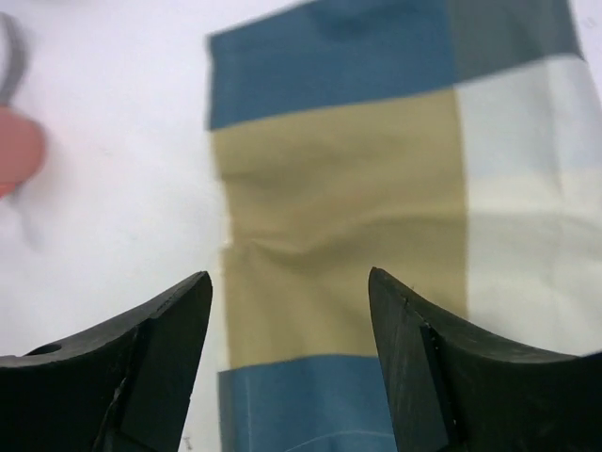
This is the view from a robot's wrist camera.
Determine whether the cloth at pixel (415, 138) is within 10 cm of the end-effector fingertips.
no

